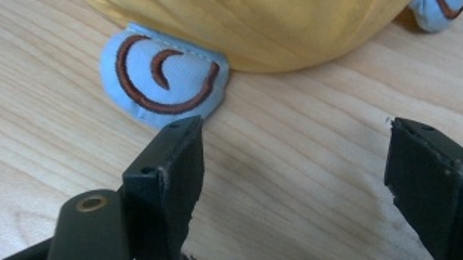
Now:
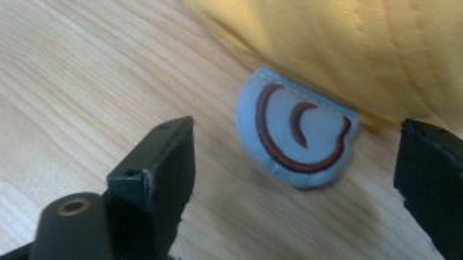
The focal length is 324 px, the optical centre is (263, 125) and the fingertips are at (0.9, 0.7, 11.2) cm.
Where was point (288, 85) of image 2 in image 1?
[157, 37]
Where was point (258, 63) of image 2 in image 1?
[125, 18]
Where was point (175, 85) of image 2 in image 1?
[58, 53]
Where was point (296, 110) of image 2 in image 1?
[159, 56]
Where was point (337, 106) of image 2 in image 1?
[206, 53]
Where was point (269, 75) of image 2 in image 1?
[138, 29]
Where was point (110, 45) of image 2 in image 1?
out of view
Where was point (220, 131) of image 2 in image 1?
[96, 88]
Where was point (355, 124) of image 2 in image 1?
[225, 68]
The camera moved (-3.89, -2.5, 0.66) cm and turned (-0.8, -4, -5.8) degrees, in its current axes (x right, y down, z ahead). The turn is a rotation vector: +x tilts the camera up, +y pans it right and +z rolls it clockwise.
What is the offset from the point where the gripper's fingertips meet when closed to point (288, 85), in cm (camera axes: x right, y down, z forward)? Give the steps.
In image 1: (157, 37)
Lens distortion: small
Corrected for the turn = (157, 37) rotated by (0.8, 4, 5.8) degrees = (191, 25)
Parallax in x = 191 - 288 = -97 px
Pixels from centre = 191 - 263 = -72 px
Depth = (focal length × move right - pixels from centre × move ahead) / parallax = (324 × (-3.89) - (-72) × 0.66) / (-97) = (-1260.36 - (-47.52)) / (-97) = -1212.84 / (-97) = 12.5 cm
Right of the camera = (x - centre x) × depth / focal length = (288 - 263) × 12.5 / 324 = 1.0 cm
Down from the camera = (y - centre y) × depth / focal length = (85 - 125) × 12.5 / 324 = -1.5 cm
From the fingertips = (right, down, depth) - fingertips = (1.0, -1.5, 12.5) - (0.9, 0.7, 11.2) = (0.1, -2.2, 1.3) cm
Between the fingers? no
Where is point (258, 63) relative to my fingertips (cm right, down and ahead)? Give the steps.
In image 1: (125, 18)
Lens distortion: small
Corrected for the turn = (125, 18) rotated by (0.8, 4, 5.8) degrees = (162, 4)
Parallax in x = 162 - 258 = -96 px
Pixels from centre = 162 - 263 = -101 px
Depth = (focal length × move right - pixels from centre × move ahead) / parallax = (324 × (-3.89) - (-101) × 0.66) / (-96) = (-1260.36 - (-66.66)) / (-96) = -1193.7 / (-96) = 12.4 cm
Right of the camera = (x - centre x) × depth / focal length = (258 - 263) × 12.4 / 324 = -0.2 cm
Down from the camera = (y - centre y) × depth / focal length = (63 - 125) × 12.4 / 324 = -2.4 cm
From the fingertips = (right, down, depth) - fingertips = (-0.2, -2.4, 12.4) - (0.9, 0.7, 11.2) = (-1.1, -3.1, 1.2) cm
Between the fingers? no
